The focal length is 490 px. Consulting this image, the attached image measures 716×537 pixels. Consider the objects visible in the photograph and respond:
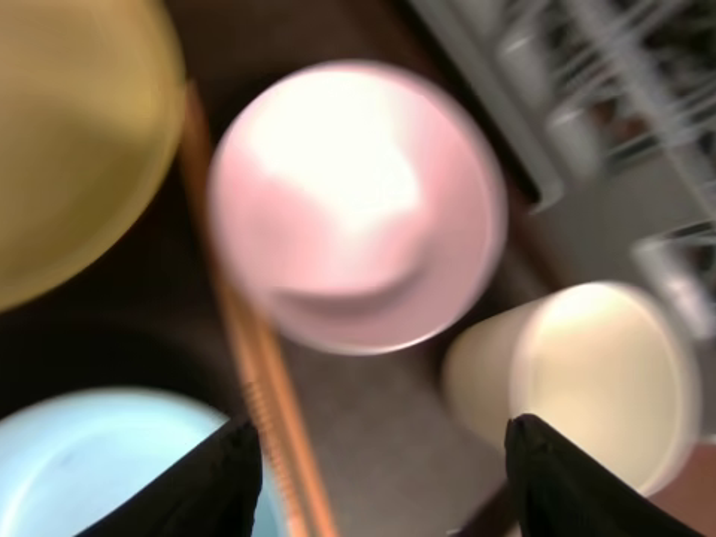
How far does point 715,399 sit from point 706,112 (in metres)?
0.199

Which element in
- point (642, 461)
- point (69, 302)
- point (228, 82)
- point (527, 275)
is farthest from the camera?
point (527, 275)

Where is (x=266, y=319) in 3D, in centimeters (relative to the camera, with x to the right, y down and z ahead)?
(-4.2, 2.4, 22.6)

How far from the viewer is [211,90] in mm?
236

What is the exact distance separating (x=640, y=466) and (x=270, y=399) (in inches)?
6.01

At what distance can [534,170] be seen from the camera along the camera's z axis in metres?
0.241

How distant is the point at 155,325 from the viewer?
0.214 m

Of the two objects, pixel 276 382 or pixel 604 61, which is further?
pixel 276 382

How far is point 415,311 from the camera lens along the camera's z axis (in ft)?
0.677

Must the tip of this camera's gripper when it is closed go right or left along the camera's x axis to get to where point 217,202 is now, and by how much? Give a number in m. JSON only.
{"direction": "left", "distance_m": 0.055}

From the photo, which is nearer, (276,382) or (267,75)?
(276,382)

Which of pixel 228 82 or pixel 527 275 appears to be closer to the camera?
pixel 228 82

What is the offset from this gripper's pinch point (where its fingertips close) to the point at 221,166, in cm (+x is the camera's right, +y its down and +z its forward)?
(-5.5, -7.2, 9.0)

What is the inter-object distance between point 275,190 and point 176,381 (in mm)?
94

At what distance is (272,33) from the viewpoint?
24.7cm

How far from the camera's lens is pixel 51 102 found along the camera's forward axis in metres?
0.215

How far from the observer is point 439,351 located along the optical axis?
244mm

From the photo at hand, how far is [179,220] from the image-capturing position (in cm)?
22.3

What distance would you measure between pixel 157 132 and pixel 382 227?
10.9 centimetres

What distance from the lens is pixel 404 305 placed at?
8.39 inches

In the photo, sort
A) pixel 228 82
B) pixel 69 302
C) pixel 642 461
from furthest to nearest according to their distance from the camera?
pixel 228 82 → pixel 69 302 → pixel 642 461

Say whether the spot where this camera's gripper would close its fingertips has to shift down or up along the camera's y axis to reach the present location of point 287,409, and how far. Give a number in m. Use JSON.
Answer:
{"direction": "down", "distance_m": 0.030}

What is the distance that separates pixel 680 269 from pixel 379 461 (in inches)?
6.42

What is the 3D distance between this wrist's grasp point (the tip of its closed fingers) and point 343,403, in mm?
137

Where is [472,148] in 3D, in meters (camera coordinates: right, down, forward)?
(0.050, -0.053, 0.211)

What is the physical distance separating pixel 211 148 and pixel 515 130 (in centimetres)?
14.8

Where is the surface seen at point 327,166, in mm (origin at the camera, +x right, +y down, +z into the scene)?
(-15, -49, 235)
